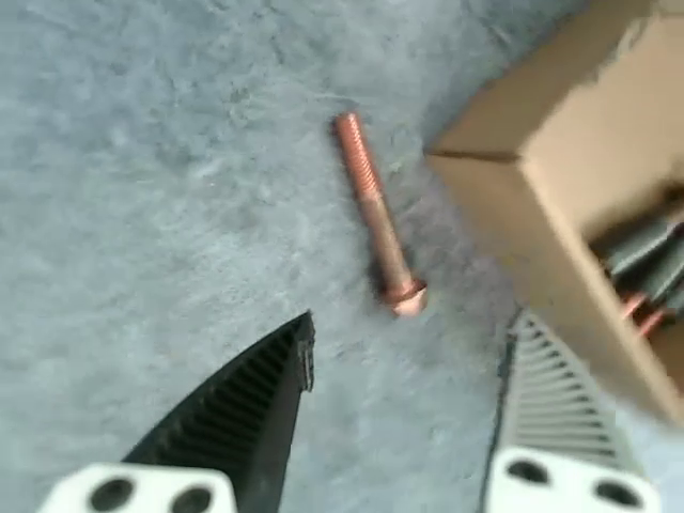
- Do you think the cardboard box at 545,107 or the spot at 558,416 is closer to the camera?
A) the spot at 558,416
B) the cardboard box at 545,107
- A)
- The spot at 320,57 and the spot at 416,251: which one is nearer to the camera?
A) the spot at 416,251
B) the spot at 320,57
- B)
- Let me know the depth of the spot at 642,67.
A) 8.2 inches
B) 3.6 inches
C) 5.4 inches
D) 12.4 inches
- A)
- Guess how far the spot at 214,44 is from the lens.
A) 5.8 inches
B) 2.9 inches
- A)
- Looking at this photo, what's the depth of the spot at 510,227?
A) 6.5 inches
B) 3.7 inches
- A)
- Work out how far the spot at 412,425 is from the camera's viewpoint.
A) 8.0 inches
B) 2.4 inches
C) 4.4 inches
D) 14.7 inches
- A)
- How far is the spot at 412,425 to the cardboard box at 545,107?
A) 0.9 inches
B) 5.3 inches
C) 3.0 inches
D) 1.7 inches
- B)
